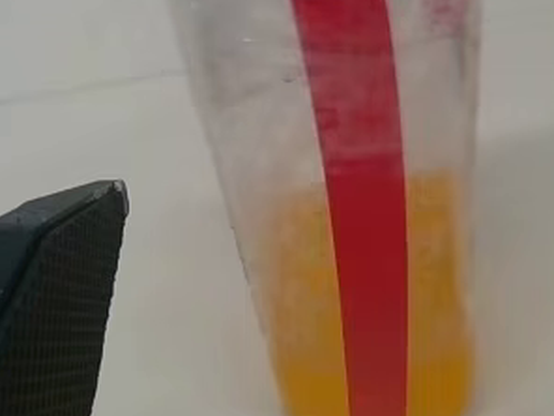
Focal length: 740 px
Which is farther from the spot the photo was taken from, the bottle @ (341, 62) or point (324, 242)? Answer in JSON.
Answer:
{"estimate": "point (324, 242)"}
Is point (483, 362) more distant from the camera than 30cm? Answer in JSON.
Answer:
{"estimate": false}
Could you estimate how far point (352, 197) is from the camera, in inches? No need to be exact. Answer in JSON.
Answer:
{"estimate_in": 5}
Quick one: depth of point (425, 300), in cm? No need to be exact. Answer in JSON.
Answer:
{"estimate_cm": 13}
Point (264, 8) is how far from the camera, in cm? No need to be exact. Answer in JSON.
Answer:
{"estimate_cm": 10}
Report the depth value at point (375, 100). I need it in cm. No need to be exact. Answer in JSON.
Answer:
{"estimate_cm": 11}
